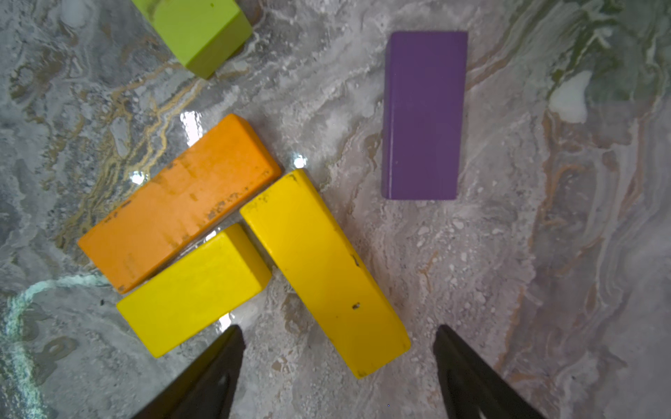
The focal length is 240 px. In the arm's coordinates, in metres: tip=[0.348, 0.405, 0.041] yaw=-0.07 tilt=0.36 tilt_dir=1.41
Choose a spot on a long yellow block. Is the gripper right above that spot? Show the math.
Long yellow block: at (323, 271)
Spot straight below the gripper: (336, 324)
Gap right in the picture ≈ -0.006 m
Gap up in the picture ≈ 0.023 m
Picture right, in the arm's axes = (cos(yaw), sin(yaw)) = (cos(-0.07), sin(-0.07)) = (0.998, -0.070)
Picture up, in the arm's axes = (-sin(yaw), cos(yaw)) = (0.070, 0.998)
Move = gap right × picture right + gap up × picture up = -0.006 × (0.998, -0.070) + 0.023 × (0.070, 0.998) = (-0.004, 0.023) m
Goal = tip + move = (0.348, 0.405) + (-0.004, 0.023) = (0.344, 0.428) m
Distance to move = √((-0.004)² + 0.023²) = 0.023 m
Lined up (within 0.02 m)? 0.023 ≥ 0.02, so no
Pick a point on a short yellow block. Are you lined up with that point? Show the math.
Short yellow block: at (193, 289)
Spot straight below the gripper: (336, 324)
Gap right in the picture ≈ -0.062 m
Gap up in the picture ≈ 0.015 m
Picture right, in the arm's axes = (cos(yaw), sin(yaw)) = (cos(-0.07), sin(-0.07)) = (0.998, -0.070)
Picture up, in the arm's axes = (-sin(yaw), cos(yaw)) = (0.070, 0.998)
Move = gap right × picture right + gap up × picture up = -0.062 × (0.998, -0.070) + 0.015 × (0.070, 0.998) = (-0.061, 0.019) m
Goal = tip + move = (0.348, 0.405) + (-0.061, 0.019) = (0.287, 0.424) m
Distance to move = √((-0.061)² + 0.019²) = 0.064 m
Lined up (within 0.02 m)? 0.064 ≥ 0.02, so no
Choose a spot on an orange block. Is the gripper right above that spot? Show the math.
Orange block: at (178, 203)
Spot straight below the gripper: (336, 324)
Gap right in the picture ≈ -0.066 m
Gap up in the picture ≈ 0.051 m
Picture right, in the arm's axes = (cos(yaw), sin(yaw)) = (cos(-0.07), sin(-0.07)) = (0.998, -0.070)
Picture up, in the arm's axes = (-sin(yaw), cos(yaw)) = (0.070, 0.998)
Move = gap right × picture right + gap up × picture up = -0.066 × (0.998, -0.070) + 0.051 × (0.070, 0.998) = (-0.062, 0.056) m
Goal = tip + move = (0.348, 0.405) + (-0.062, 0.056) = (0.286, 0.461) m
Distance to move = √((-0.062)² + 0.056²) = 0.084 m
Lined up (within 0.02 m)? 0.084 ≥ 0.02, so no
